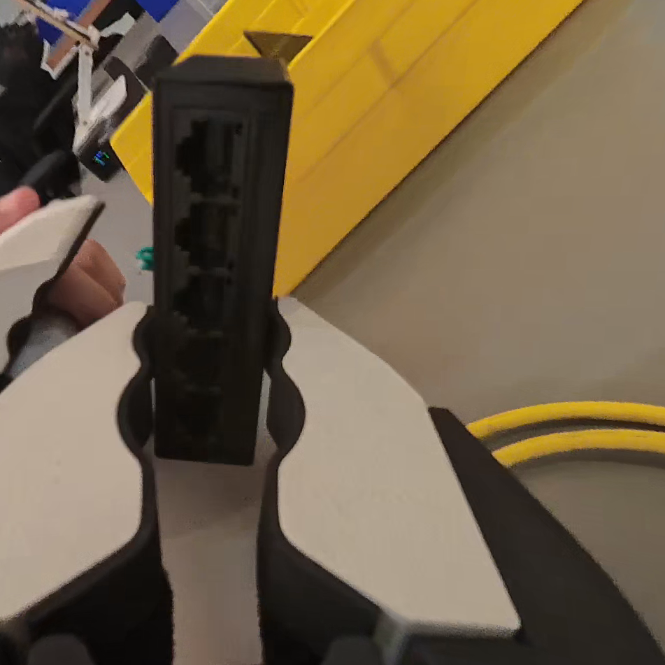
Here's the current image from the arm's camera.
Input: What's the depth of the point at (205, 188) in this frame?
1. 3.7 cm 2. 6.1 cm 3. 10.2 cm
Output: 3.
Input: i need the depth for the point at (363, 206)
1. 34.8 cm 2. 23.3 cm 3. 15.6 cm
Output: 1.
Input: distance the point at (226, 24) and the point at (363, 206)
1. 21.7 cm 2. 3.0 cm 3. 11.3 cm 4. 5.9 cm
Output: 1.
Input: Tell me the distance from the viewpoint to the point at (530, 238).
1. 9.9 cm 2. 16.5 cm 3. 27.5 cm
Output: 3.
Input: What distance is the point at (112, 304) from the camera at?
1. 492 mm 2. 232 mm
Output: 2.
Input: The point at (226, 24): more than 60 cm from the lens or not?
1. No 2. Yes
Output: 1.
